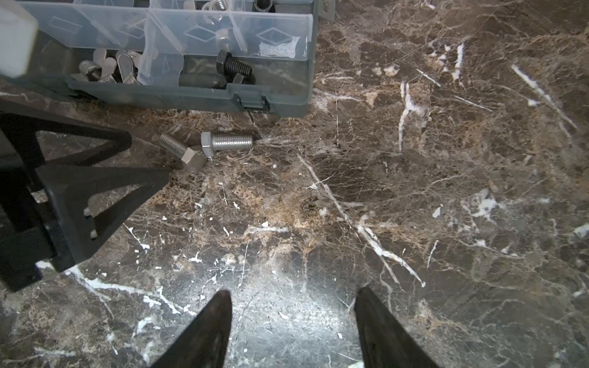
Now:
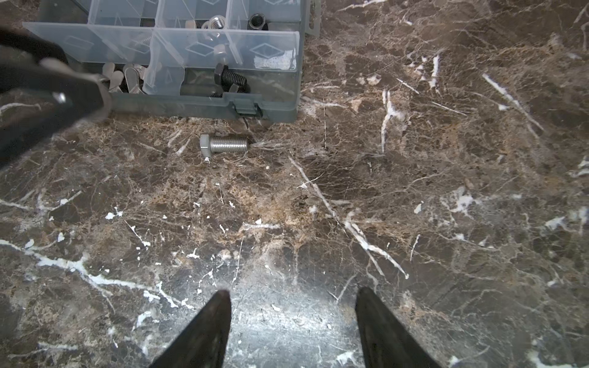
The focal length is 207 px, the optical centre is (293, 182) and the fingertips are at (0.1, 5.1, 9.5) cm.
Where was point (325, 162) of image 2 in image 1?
[337, 161]
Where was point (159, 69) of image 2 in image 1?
[156, 56]
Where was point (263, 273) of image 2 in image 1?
[270, 279]
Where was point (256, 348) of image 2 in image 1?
[262, 357]
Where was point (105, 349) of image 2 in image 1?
[105, 356]
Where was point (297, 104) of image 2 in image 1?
[309, 98]
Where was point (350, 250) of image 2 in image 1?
[363, 255]
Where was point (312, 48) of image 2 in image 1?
[323, 34]
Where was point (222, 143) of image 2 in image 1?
[225, 140]
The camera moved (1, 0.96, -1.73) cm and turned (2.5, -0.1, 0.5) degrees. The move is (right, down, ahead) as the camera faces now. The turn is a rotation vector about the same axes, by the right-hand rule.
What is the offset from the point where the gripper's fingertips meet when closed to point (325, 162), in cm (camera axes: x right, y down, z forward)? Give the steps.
In image 1: (337, 161)
Lens distortion: small
Corrected for the turn = (337, 161) rotated by (-2.5, 0.1, -0.5) degrees = (337, 170)
Parallax in x = 337 - 325 = 12 px
Pixels from centre = 337 - 293 = 44 px
Depth = (focal length × move right - pixels from centre × move ahead) / parallax = (207 × 1 - 44 × (-1.73)) / 12 = (207 - (-76.12)) / 12 = 283.12 / 12 = 23.6 cm
Right of the camera ≈ 3.6 cm
Down from the camera ≈ -2.1 cm
Offset = (right, down, depth) - fingertips = (3.6, -2.1, 23.6) - (0.1, 5.1, 9.5) = (3.5, -7.2, 14.1) cm
Would closing now pinch that exact spot? no
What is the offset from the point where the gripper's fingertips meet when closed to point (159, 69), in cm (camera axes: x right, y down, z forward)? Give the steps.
In image 1: (156, 56)
Lens distortion: small
Corrected for the turn = (156, 56) rotated by (-2.5, 0.1, -0.5) degrees = (159, 69)
Parallax in x = 159 - 159 = 0 px, too small to triangulate
Estimated depth ≈ 21.5 cm
Right of the camera ≈ -13.9 cm
Down from the camera ≈ -10.9 cm
Offset = (right, down, depth) - fingertips = (-13.9, -10.9, 21.5) - (0.1, 5.1, 9.5) = (-14.0, -16.0, 12.0) cm
Would closing now pinch that exact spot? no
